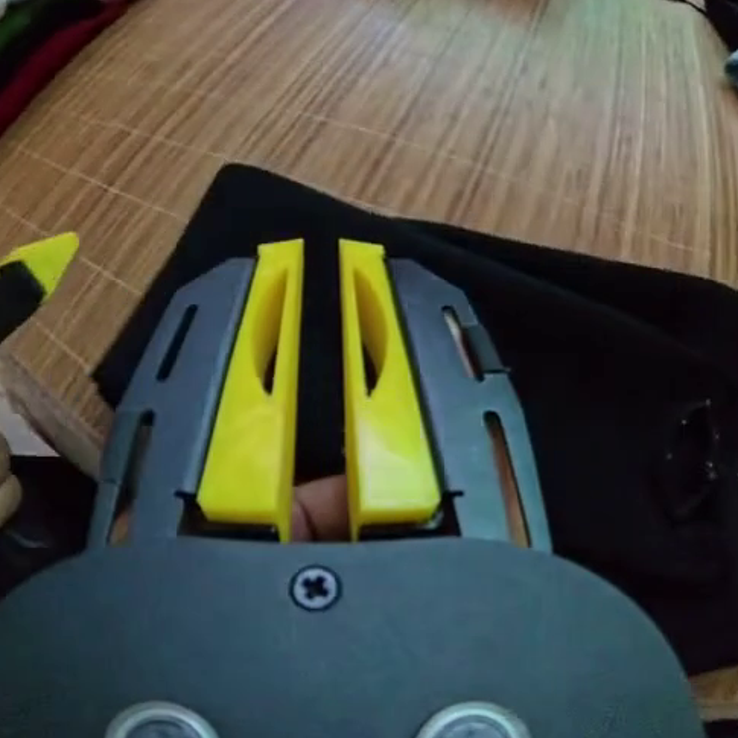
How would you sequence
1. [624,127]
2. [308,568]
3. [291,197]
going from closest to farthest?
[308,568], [291,197], [624,127]

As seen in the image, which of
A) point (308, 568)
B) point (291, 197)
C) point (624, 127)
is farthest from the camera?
point (624, 127)

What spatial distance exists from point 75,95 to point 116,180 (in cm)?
23.3

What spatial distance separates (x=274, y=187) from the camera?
25.6 cm

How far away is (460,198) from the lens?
32.9cm

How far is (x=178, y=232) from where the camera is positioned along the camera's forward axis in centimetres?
34.2

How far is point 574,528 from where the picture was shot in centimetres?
21.0

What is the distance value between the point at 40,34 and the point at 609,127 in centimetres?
77.7

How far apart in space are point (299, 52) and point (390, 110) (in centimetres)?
15.5

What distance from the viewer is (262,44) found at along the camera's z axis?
0.40 metres

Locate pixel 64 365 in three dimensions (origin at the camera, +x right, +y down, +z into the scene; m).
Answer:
(-0.265, 0.010, 0.317)

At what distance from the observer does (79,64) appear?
43.8 cm

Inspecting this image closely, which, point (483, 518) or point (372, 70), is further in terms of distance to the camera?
point (372, 70)

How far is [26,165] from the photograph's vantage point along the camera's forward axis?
38.9cm

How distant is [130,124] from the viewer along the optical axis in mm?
386

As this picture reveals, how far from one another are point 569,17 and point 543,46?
0.305 ft

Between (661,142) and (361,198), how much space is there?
31.6cm

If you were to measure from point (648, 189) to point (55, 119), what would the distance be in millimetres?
718

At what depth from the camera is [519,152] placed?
13.30 inches

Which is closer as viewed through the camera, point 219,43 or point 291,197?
point 291,197

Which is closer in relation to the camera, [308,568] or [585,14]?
[308,568]

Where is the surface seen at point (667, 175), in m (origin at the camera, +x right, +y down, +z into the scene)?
(0.293, -0.164, 0.325)

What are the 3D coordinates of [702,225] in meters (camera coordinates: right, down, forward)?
(0.310, -0.109, 0.310)
